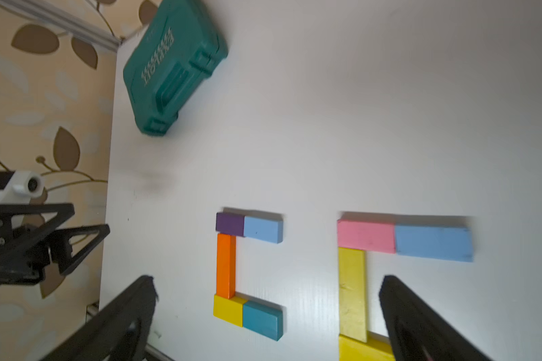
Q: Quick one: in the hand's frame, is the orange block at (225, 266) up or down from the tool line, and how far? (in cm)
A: Down 20 centimetres
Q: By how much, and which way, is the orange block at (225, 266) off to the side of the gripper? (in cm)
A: Left 6 centimetres
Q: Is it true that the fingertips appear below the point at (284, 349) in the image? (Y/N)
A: N
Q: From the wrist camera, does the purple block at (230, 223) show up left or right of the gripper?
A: Left
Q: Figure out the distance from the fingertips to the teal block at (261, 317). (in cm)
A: 26 centimetres
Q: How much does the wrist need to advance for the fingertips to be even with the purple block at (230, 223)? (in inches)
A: 9 inches
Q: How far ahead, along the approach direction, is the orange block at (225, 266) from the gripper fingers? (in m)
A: 0.19 metres
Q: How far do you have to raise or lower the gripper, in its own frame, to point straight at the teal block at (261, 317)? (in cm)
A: Down 22 centimetres
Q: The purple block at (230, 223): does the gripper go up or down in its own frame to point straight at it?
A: Down
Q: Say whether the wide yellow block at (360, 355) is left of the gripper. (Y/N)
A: N
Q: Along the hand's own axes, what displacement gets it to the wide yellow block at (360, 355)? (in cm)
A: Right 10 centimetres, down 19 centimetres, forward 7 centimetres
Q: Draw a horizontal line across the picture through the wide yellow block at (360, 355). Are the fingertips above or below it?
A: Above
